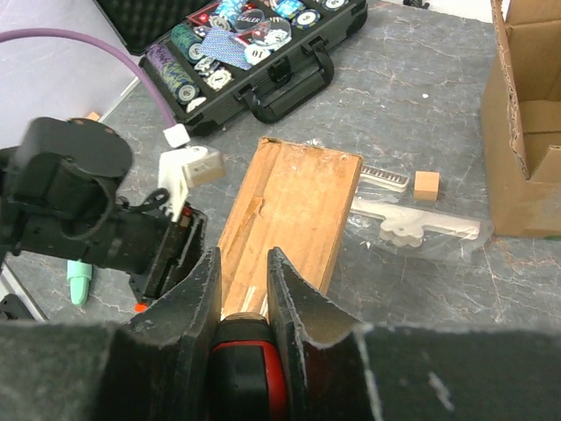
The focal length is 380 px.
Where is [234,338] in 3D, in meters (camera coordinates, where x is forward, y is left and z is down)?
(0.094, 0.012, 0.032)

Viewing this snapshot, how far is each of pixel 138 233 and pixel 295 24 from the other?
0.417 m

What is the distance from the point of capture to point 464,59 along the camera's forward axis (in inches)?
20.92

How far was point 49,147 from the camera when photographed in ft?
0.743

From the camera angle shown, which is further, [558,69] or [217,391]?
[558,69]

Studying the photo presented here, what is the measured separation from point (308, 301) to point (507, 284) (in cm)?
37.6

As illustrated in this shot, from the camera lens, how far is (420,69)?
0.541 metres

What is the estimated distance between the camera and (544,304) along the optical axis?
379 mm

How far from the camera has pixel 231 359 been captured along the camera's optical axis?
0.282 ft

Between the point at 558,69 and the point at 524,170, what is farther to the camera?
the point at 558,69

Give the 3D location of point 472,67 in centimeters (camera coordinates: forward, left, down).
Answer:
(52.2, -25.4, -19.0)

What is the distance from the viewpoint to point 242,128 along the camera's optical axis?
572mm

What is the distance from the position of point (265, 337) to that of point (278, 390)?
1.6 centimetres

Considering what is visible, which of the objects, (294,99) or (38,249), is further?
(294,99)

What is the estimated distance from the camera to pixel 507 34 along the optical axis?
1.287 ft

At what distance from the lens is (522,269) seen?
397 mm

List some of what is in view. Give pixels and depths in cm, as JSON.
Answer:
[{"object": "wooden cube", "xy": [427, 184], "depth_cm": 43.6}]

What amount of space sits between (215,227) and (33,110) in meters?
0.425
